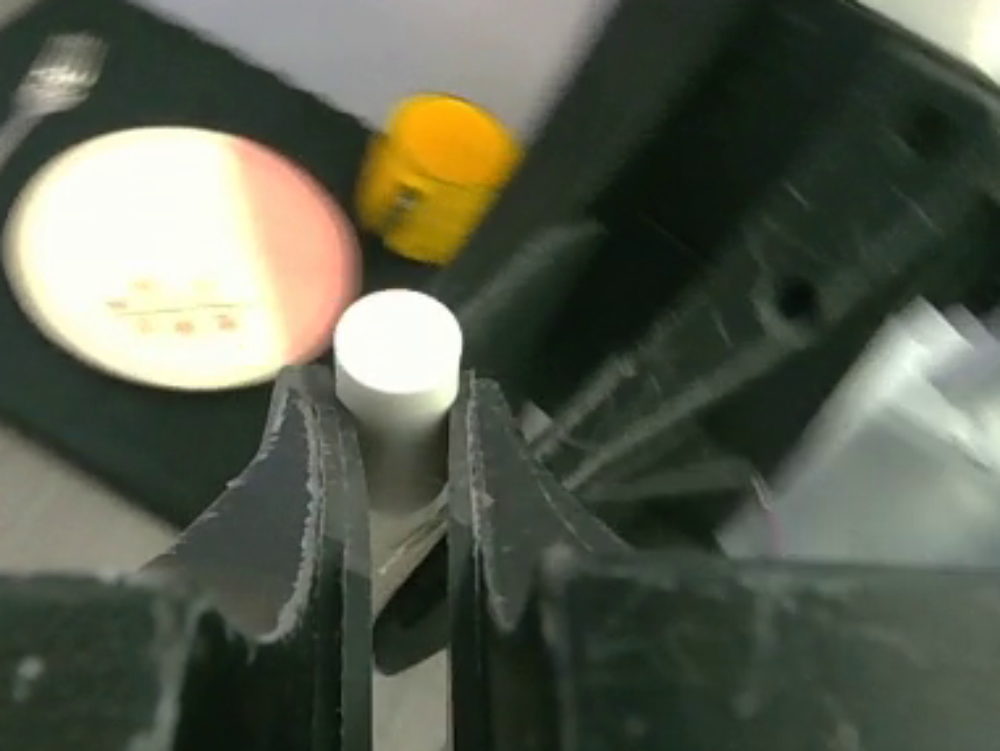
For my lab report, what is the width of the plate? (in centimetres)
21.9
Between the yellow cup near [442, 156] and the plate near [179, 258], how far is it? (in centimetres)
18.0
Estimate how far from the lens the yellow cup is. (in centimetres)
67.3
